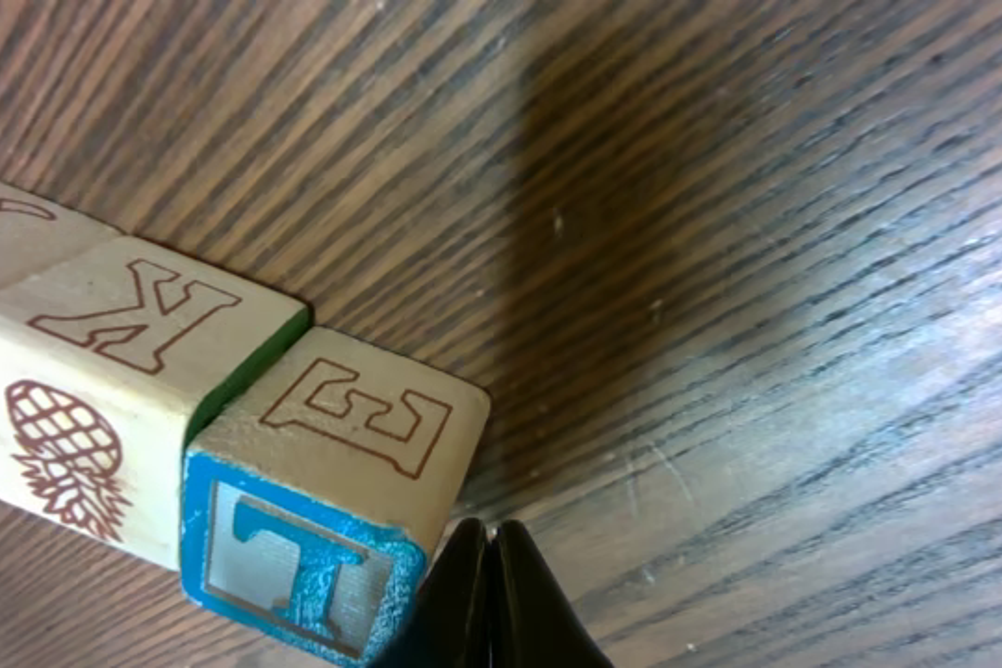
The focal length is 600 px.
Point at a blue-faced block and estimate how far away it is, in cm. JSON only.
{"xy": [327, 464], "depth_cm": 7.2}
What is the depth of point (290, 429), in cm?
7.5
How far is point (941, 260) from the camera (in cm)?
6.8
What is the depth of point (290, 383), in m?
0.081
